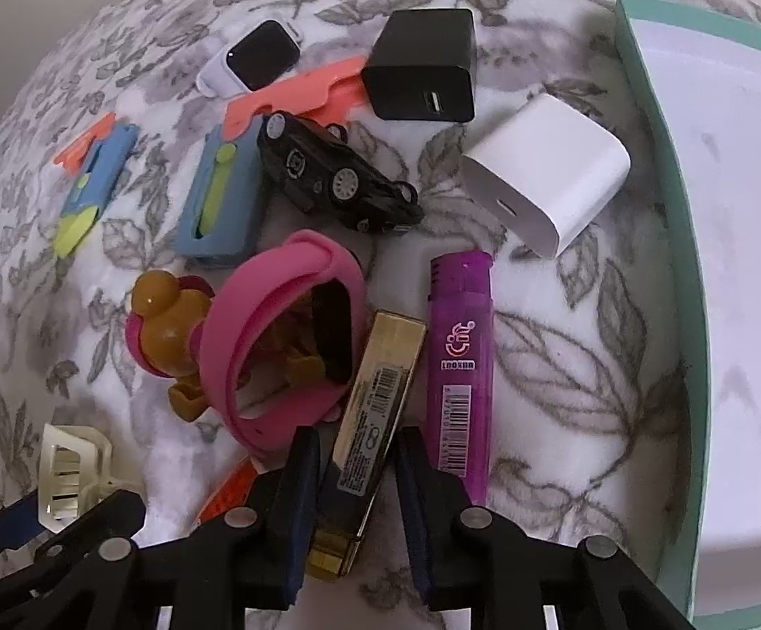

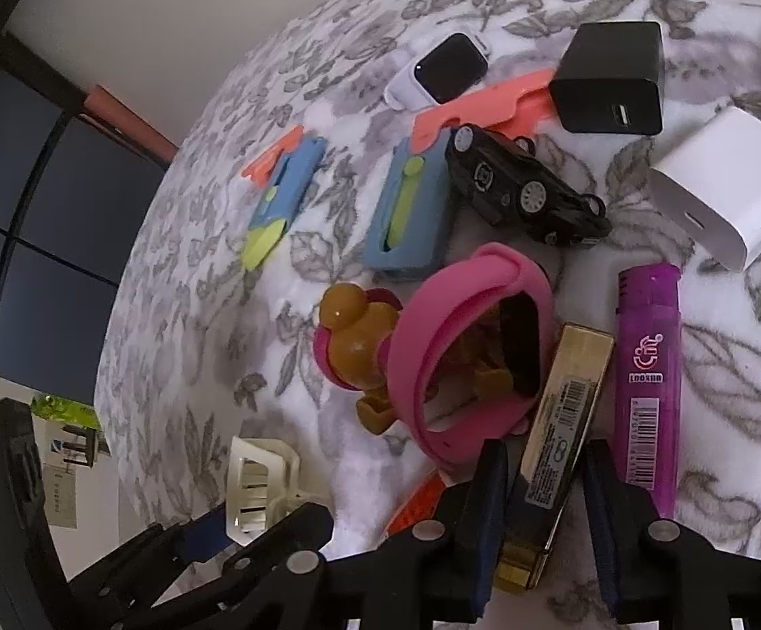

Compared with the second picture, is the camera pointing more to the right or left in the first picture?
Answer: right
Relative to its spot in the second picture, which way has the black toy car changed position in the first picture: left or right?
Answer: left
